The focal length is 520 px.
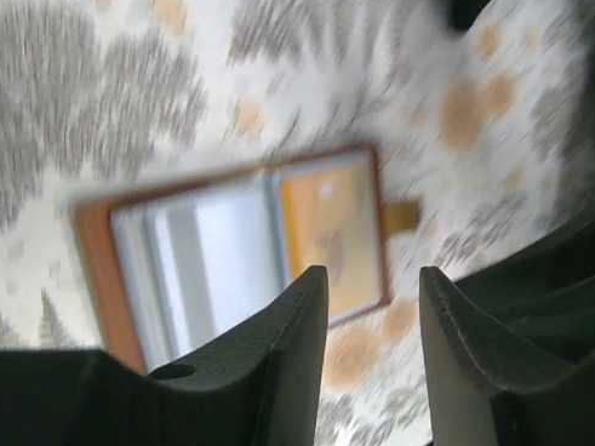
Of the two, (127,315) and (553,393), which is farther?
(127,315)

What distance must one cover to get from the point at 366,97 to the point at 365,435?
0.223 metres

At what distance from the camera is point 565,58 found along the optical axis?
0.378 meters

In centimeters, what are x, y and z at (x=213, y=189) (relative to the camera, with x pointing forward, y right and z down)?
(25.7, -3.8, -1.6)

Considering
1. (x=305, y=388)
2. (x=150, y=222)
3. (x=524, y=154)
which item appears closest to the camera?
(x=305, y=388)

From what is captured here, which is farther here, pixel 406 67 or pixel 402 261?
pixel 402 261

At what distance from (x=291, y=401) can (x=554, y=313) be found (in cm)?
15.2

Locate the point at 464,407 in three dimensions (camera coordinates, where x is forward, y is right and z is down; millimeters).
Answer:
(74, 25, 27)

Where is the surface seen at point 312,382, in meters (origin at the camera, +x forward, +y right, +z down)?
(0.116, 0.004, 0.035)

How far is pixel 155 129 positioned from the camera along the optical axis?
24.1 centimetres

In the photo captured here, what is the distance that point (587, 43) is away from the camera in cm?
38.9

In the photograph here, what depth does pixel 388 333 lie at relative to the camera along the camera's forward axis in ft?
1.122

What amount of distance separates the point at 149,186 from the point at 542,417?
222 millimetres

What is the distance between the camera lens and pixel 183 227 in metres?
0.240

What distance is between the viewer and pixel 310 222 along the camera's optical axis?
0.280 m

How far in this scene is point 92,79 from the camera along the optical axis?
0.737 ft

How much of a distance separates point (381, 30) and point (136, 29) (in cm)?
13.1

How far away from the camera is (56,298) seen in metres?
0.237

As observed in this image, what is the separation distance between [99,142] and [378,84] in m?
0.150

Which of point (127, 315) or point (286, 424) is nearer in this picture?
point (286, 424)

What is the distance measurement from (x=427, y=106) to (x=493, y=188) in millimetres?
94

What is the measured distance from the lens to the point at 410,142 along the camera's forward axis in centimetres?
31.6

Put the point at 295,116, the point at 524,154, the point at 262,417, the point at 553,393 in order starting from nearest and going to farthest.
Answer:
1. the point at 553,393
2. the point at 262,417
3. the point at 295,116
4. the point at 524,154
